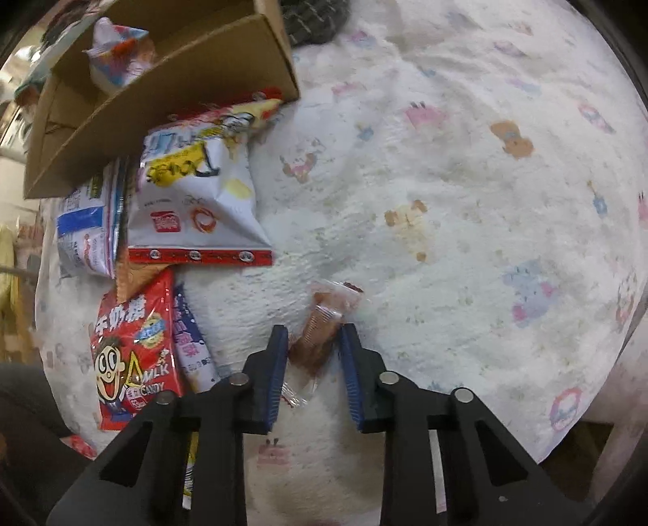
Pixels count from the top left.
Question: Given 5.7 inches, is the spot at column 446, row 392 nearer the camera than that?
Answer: Yep.

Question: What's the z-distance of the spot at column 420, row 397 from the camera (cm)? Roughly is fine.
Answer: About 6 centimetres.

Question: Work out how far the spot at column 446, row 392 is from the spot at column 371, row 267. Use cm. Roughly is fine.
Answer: About 7 centimetres.

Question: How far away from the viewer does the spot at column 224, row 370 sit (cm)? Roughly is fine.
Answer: About 13 centimetres.

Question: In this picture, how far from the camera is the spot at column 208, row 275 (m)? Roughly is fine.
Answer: About 0.14 metres.

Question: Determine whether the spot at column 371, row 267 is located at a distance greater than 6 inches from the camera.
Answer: Nope.

